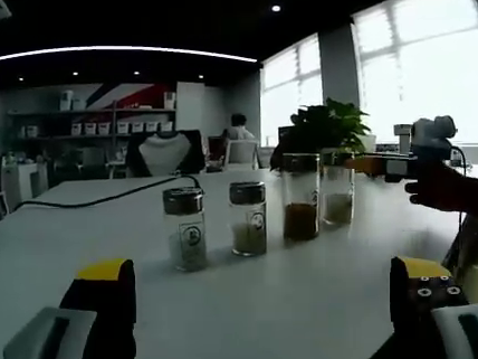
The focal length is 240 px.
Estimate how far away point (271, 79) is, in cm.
429.8
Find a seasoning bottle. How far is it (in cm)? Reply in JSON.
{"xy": [248, 207], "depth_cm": 26.8}
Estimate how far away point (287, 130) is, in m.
1.247
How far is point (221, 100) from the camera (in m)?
5.566
